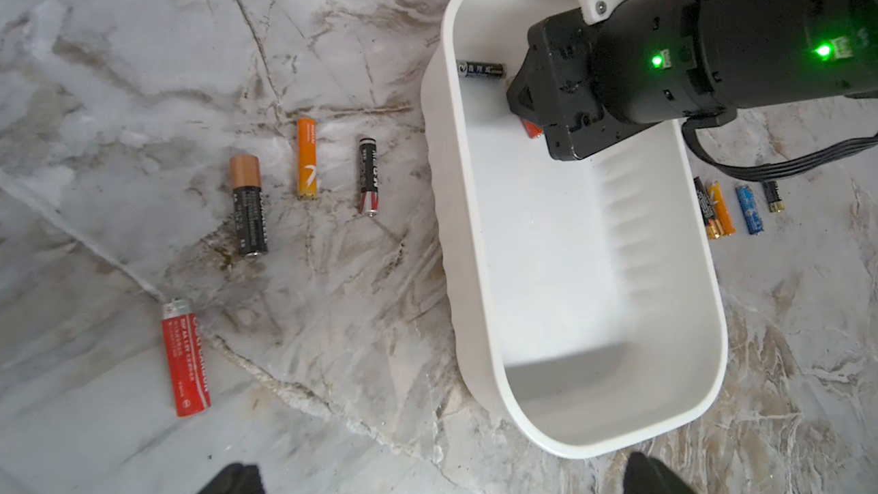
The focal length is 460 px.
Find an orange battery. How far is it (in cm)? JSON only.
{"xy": [305, 123], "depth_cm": 25.6}
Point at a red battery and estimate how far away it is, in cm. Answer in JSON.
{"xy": [177, 316], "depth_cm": 21.5}
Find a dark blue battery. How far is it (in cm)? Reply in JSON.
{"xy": [746, 205], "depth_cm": 41.5}
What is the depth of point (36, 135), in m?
0.210
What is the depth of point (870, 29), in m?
0.136
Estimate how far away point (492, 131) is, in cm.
31.6
